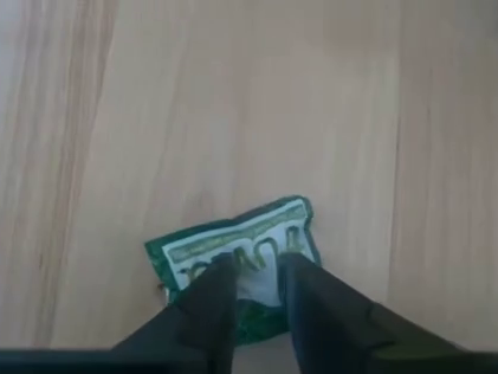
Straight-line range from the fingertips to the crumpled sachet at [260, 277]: 1.5 cm.
